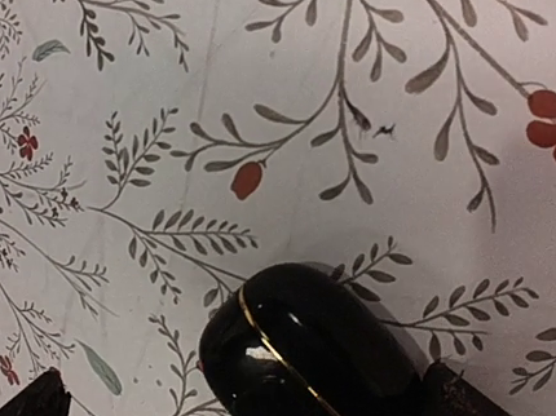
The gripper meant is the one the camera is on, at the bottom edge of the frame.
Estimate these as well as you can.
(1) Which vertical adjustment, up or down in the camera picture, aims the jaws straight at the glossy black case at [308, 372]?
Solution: up
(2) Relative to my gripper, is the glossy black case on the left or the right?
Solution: right
